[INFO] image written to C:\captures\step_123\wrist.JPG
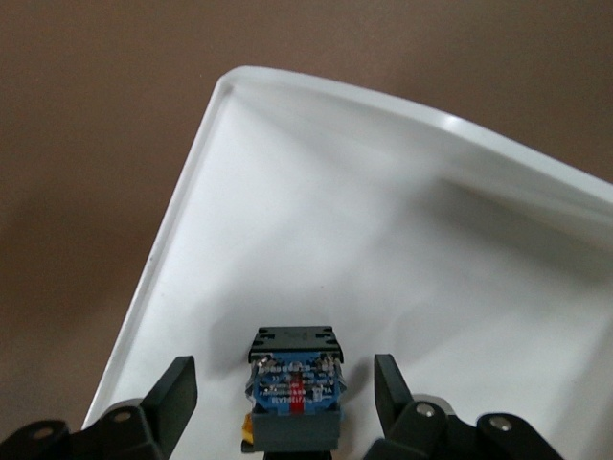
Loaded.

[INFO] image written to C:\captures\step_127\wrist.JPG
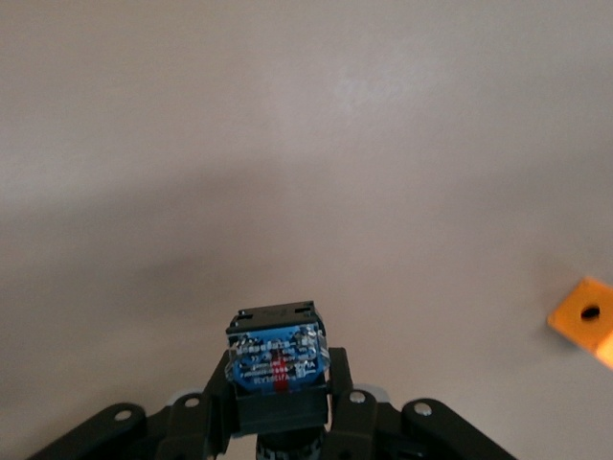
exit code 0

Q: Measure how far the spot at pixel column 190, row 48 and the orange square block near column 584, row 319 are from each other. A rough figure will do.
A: The distance is about 52cm.
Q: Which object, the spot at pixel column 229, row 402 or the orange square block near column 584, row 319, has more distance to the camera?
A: That would be the orange square block near column 584, row 319.
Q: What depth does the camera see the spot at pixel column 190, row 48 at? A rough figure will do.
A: The depth is 36cm.
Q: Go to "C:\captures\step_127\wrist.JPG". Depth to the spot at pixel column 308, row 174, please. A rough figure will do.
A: Around 40cm.
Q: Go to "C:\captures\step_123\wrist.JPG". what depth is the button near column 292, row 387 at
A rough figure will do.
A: Approximately 12cm.
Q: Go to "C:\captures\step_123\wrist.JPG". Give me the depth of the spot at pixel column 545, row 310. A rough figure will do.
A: It's roughly 15cm from the lens.
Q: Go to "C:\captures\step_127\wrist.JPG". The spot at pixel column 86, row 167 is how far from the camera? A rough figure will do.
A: Roughly 38cm from the viewpoint.
